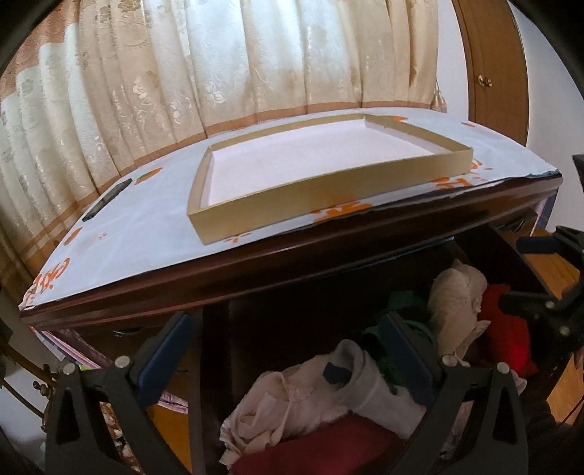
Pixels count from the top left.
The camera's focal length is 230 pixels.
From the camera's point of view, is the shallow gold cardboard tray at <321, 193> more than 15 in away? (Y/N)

N

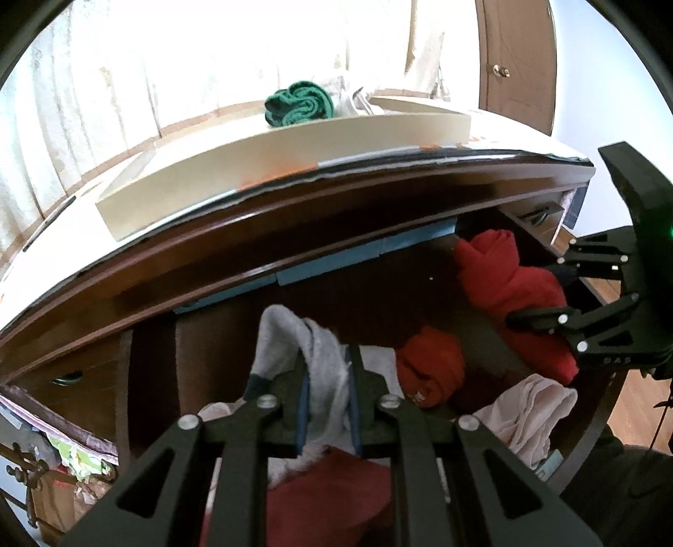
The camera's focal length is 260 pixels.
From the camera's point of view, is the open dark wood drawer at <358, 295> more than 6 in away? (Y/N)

Y

